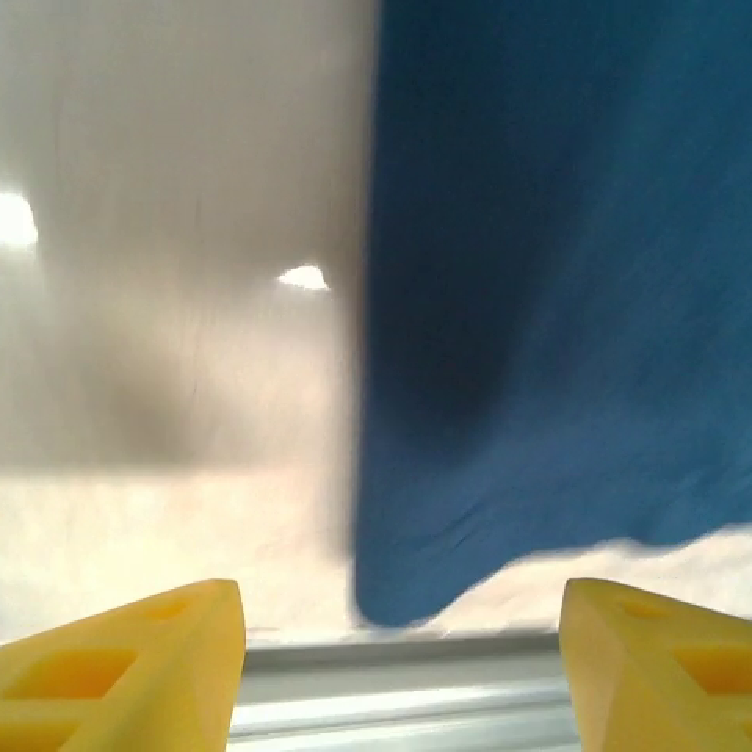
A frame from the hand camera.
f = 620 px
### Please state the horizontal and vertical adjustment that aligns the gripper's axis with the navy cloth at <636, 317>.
Right: 4.4 centimetres; up: 3.3 centimetres.

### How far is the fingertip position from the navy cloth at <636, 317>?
About 6.7 centimetres.

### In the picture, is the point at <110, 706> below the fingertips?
Yes.

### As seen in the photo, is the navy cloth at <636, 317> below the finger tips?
No.

